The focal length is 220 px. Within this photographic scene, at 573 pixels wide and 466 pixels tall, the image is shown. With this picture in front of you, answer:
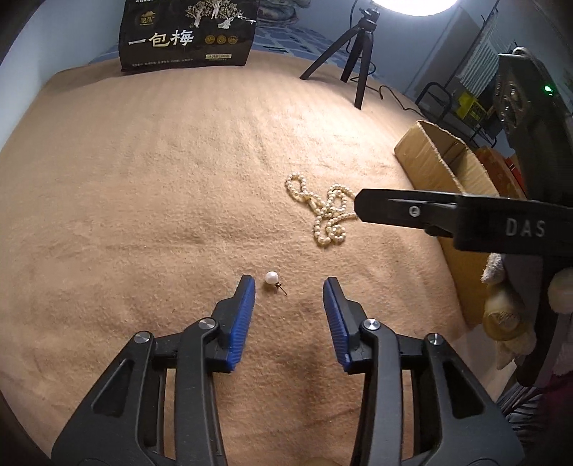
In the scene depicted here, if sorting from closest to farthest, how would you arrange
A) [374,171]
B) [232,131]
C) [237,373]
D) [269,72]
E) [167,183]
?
[237,373], [167,183], [232,131], [374,171], [269,72]

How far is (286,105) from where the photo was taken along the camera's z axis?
26.4 centimetres

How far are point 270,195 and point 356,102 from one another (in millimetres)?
292

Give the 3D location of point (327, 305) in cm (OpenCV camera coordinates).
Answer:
(2.0, 4.0, 10.7)

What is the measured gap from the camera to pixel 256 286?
135 mm

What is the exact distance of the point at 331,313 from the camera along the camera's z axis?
0.313 feet

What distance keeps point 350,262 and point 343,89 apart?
1.222 ft

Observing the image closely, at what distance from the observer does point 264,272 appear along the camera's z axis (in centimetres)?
14.1

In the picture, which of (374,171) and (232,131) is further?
(374,171)

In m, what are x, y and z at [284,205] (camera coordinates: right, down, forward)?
(-0.002, -0.017, 0.174)

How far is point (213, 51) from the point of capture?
0.270 metres

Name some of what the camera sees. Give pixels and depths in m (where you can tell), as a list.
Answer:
- black snack bag [186,32]
- tripod [358,47]: 0.307 m
- single pearl stud earring [273,279]: 0.136 m

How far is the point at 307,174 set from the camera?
0.656 ft

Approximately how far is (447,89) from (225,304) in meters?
2.456

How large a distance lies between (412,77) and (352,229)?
7.341 feet

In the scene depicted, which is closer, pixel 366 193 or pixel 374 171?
pixel 366 193

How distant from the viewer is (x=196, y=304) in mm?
119

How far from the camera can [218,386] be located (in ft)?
0.319
